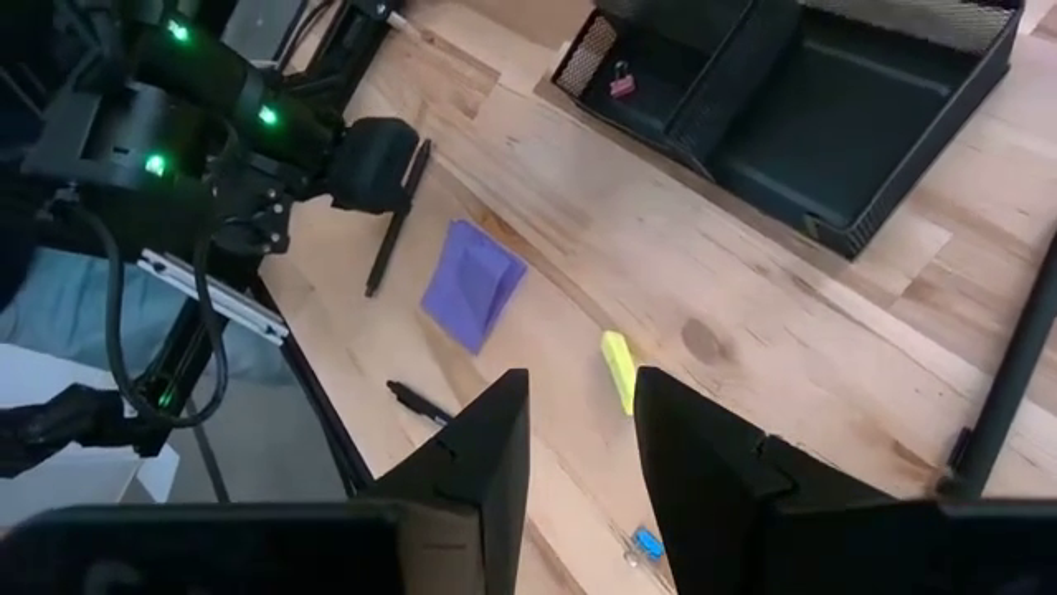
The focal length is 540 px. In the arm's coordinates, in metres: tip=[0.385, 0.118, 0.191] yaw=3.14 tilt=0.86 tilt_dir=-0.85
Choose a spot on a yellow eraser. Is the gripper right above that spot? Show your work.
Yellow eraser: at (616, 371)
Spot straight below the gripper: (809, 413)
Gap right in the image ≈ -0.099 m
Gap up in the image ≈ 0.026 m
Image right, in the arm's axes = (cos(yaw), sin(yaw)) = (cos(3.14), sin(3.14)) = (-1.000, 0.002)
Image up, in the arm's axes = (-sin(yaw), cos(yaw)) = (-0.002, -1.000)
Move = gap right × image right + gap up × image up = -0.099 × (-1.000, 0.002) + 0.026 × (-0.002, -1.000) = (0.099, -0.026) m
Target = tip + move = (0.385, 0.118) + (0.099, -0.026) = (0.484, 0.092) m
Length of the move = √(0.099² + (-0.026)²) = 0.102 m
Lined up (within 0.02 m)? 0.102 ≥ 0.02, so no
